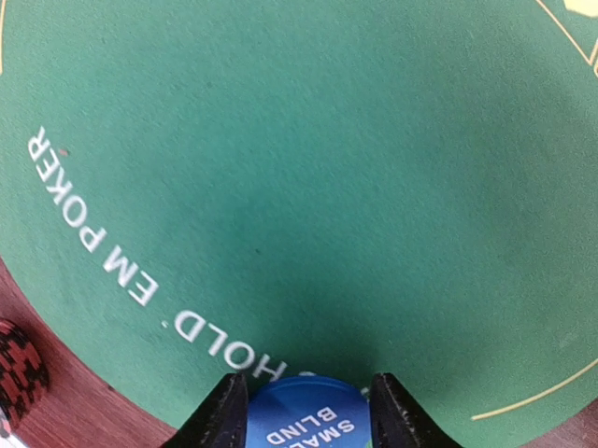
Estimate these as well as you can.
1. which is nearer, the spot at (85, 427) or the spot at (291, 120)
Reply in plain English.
In this photo, of the spot at (85, 427) and the spot at (291, 120), the one closer to the camera is the spot at (291, 120).
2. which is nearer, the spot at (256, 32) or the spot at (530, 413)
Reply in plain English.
In this photo, of the spot at (256, 32) and the spot at (530, 413), the one closer to the camera is the spot at (256, 32).
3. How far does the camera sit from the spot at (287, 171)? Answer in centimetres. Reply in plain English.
The photo places the spot at (287, 171) at a depth of 8.5 cm.
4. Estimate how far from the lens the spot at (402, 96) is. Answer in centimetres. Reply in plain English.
From the lens, the spot at (402, 96) is about 8.2 cm away.
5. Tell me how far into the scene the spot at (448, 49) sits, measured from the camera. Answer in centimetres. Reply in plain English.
The distance from the camera to the spot at (448, 49) is 7.9 cm.
